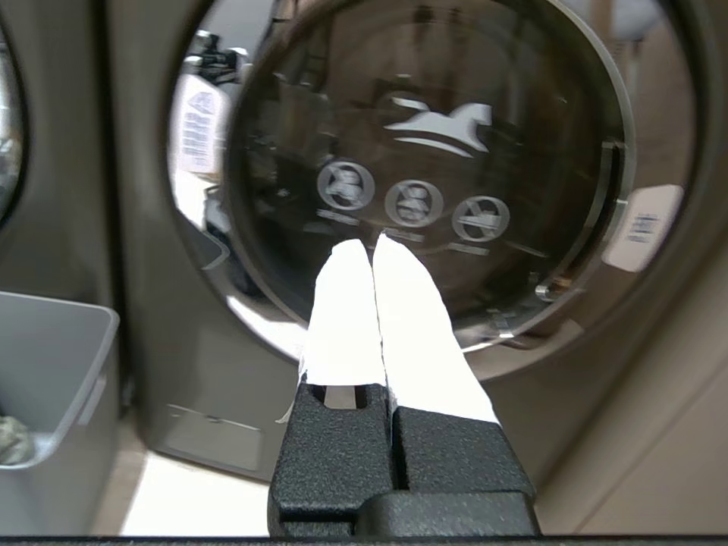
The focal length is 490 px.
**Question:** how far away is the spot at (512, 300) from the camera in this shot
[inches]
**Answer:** 23.0 in

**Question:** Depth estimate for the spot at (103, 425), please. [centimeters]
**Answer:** 63.1 cm

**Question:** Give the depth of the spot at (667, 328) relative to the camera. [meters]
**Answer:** 0.638 m

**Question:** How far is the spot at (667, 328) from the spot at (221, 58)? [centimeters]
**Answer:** 61.2 cm

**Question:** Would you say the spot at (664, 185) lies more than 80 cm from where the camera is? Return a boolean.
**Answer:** false

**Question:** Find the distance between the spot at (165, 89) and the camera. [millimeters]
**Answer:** 466 mm

